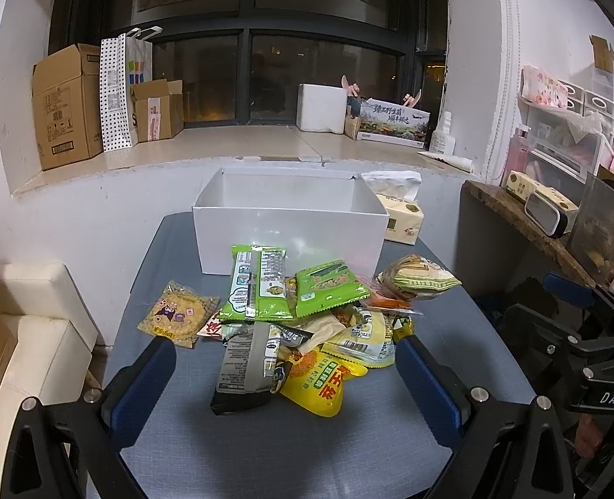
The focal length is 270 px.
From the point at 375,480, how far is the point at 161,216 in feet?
2.14

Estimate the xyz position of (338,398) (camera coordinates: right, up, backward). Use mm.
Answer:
(34, -149, -238)

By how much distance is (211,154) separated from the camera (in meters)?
0.56

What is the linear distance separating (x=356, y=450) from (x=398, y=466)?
0.05m

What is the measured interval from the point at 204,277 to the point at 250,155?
0.984ft

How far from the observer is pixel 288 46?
854 mm

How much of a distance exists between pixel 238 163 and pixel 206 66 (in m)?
0.66

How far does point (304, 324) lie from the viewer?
1.011ft

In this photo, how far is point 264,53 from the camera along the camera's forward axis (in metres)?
0.85

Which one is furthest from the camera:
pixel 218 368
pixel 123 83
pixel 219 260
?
pixel 123 83

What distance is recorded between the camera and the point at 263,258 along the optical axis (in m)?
0.35

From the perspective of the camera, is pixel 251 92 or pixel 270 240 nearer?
pixel 270 240

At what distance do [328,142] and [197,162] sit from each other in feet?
1.31

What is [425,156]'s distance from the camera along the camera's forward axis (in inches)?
32.15

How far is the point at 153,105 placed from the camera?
2.186 feet

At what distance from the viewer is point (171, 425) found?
0.20 meters

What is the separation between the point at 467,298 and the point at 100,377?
1.20 meters

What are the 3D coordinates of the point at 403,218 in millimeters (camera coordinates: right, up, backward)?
(196, 65, -517)

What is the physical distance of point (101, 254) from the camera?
1.901ft

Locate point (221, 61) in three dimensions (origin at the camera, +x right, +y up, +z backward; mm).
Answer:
(-324, 757, -830)

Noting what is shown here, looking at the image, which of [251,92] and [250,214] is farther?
[251,92]

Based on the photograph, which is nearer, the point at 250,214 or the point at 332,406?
the point at 332,406

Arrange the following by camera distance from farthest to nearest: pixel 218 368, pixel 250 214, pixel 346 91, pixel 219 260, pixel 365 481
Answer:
pixel 346 91
pixel 219 260
pixel 250 214
pixel 218 368
pixel 365 481
